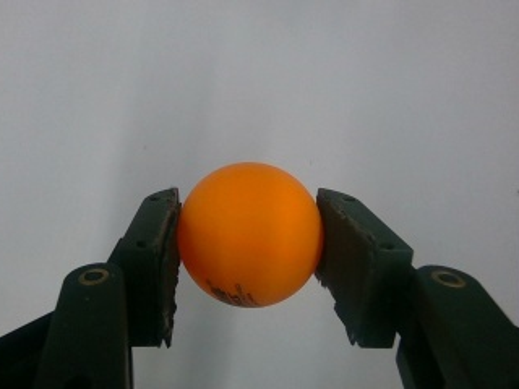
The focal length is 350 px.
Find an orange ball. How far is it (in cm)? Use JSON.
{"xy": [248, 230], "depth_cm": 7.5}
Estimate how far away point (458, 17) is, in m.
0.251
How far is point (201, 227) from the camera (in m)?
0.079
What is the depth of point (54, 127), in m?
0.304
